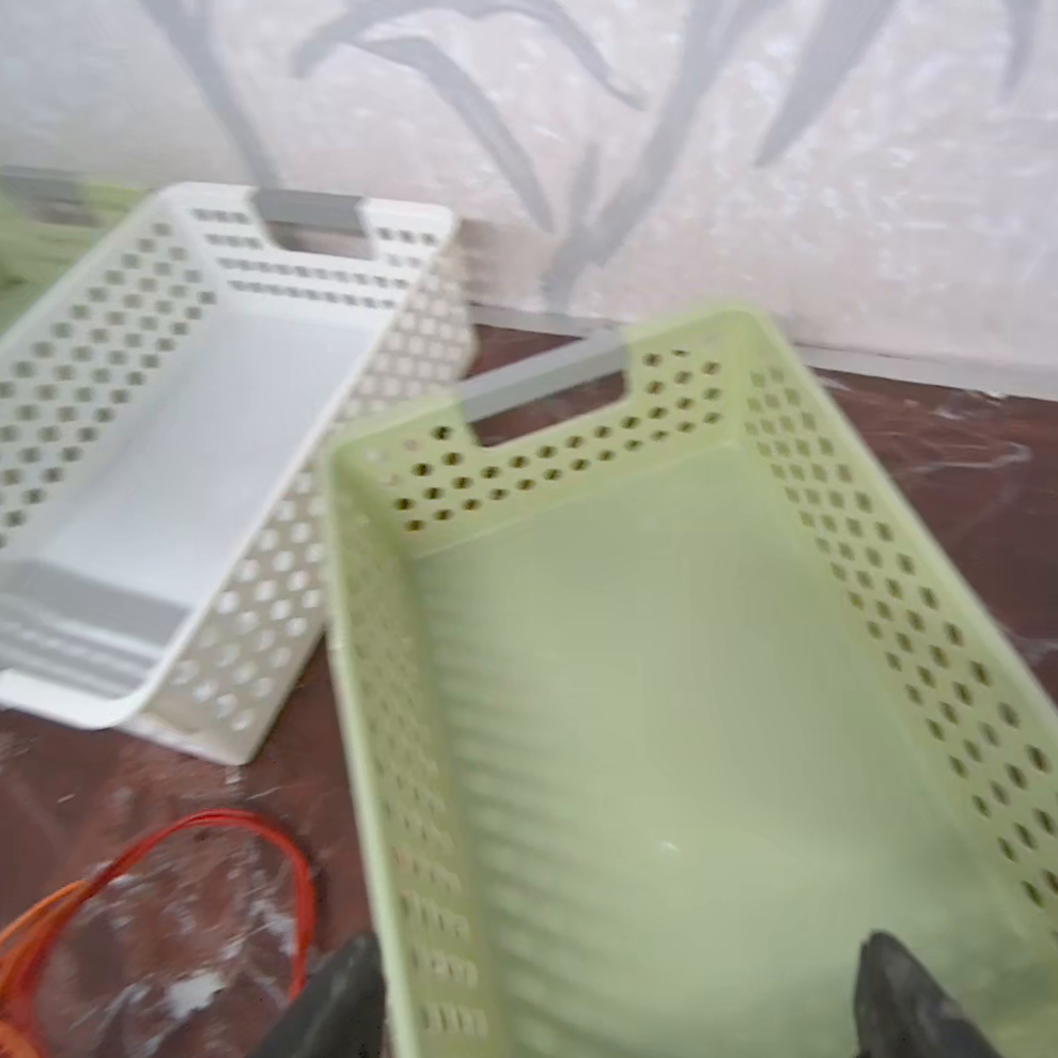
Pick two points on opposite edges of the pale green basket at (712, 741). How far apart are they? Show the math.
Actual span ≈ 21.5 cm
Edge pixels: (359, 823), (1040, 689)
Span in pixels = √((1040 - 359)² + (823 - 689)²) = 694 px
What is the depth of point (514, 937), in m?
0.276
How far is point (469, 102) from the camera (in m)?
0.412
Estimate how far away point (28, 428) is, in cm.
39.4
